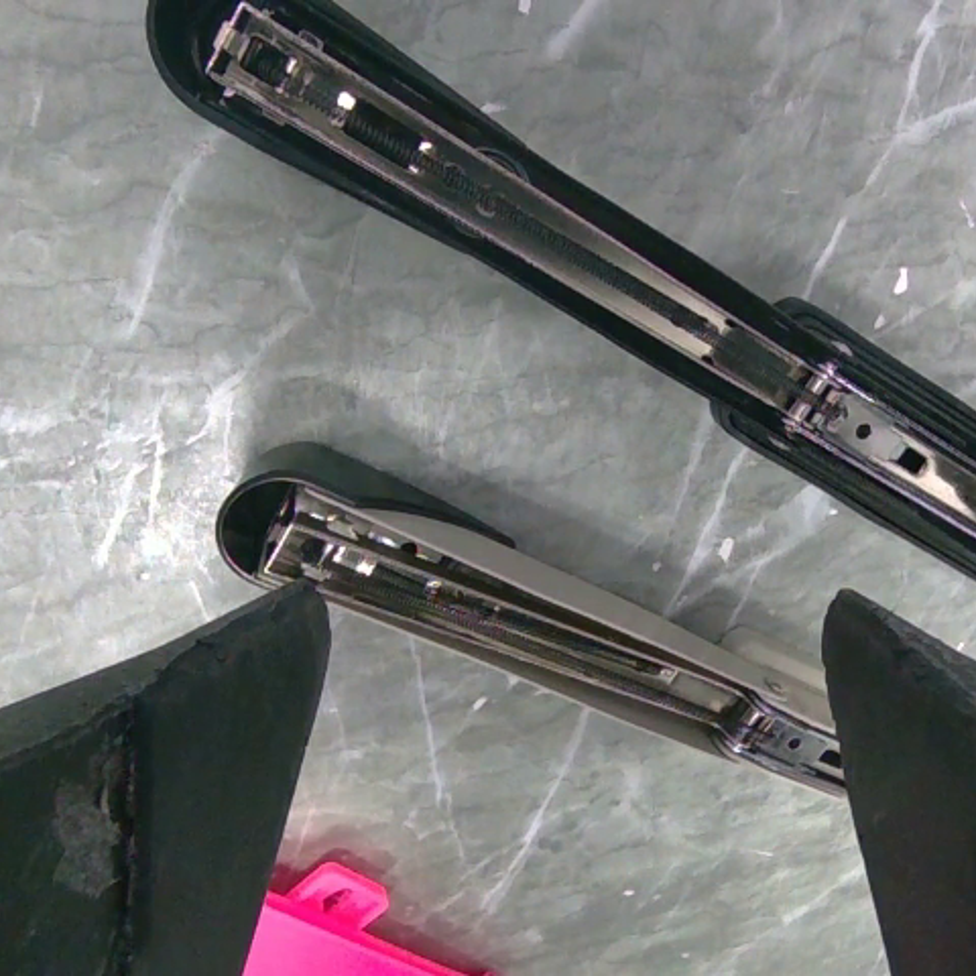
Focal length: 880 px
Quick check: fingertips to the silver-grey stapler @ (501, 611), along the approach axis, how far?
Approx. 1 in
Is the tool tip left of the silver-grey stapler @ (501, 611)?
Nope
